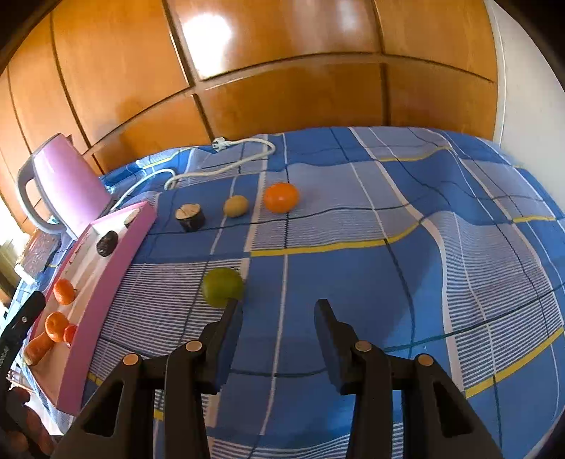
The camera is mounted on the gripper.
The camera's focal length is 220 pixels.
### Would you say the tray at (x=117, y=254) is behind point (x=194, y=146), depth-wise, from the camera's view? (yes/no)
No

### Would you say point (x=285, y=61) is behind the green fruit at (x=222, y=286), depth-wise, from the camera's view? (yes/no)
Yes

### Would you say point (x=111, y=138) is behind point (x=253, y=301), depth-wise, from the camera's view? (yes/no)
Yes

